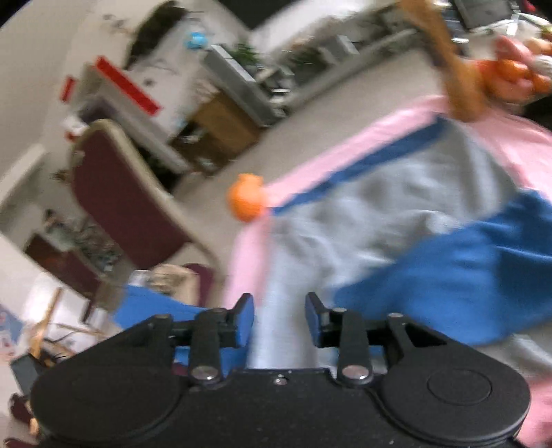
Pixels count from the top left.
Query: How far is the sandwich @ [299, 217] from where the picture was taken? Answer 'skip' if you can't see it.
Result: skip
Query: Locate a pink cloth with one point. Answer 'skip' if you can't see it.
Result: [248, 261]
